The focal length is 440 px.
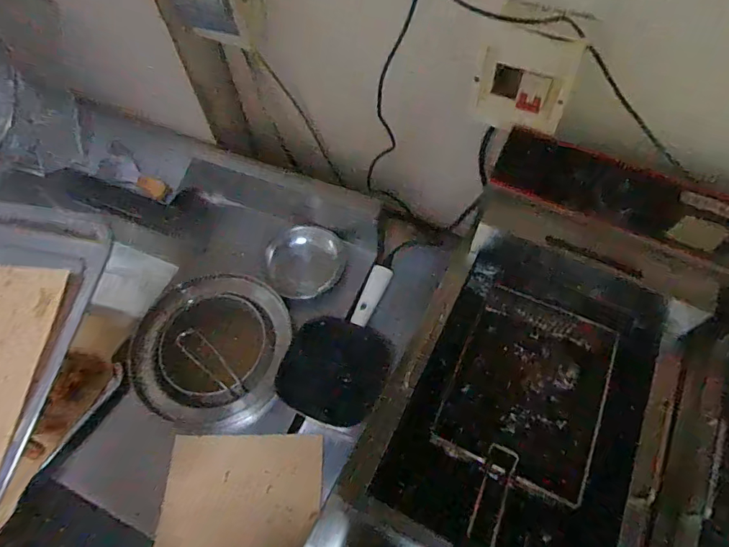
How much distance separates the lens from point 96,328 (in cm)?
108.9

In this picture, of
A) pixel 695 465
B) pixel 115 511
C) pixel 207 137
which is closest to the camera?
pixel 695 465

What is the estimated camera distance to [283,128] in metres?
1.009

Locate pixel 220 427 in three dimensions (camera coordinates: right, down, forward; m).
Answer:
(-0.266, 0.284, 0.816)

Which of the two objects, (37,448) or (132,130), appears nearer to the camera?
(37,448)

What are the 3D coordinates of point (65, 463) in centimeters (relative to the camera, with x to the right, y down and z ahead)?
(-54.0, 34.2, 79.7)

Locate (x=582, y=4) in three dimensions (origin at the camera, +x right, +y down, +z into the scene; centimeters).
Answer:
(26.3, -32.4, 53.3)

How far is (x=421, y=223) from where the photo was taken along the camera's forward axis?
0.916m

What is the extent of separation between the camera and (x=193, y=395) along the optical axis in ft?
2.749

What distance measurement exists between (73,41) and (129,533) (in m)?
0.937

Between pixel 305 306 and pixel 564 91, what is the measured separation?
603 mm

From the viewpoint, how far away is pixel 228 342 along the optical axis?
0.861 metres

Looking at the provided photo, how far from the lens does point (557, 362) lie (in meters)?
0.654

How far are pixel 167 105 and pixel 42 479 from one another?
78.2 cm

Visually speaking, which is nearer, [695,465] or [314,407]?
[695,465]

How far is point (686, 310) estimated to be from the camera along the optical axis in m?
0.572

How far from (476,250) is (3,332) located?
22.66 inches

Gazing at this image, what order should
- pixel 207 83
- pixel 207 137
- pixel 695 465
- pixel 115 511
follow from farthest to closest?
pixel 207 137 > pixel 207 83 > pixel 115 511 > pixel 695 465

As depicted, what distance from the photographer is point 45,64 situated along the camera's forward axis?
875 mm

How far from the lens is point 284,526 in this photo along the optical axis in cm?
73.4

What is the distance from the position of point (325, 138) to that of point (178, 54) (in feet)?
1.077

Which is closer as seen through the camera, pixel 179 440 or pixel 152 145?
pixel 179 440

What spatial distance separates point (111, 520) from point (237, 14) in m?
0.885
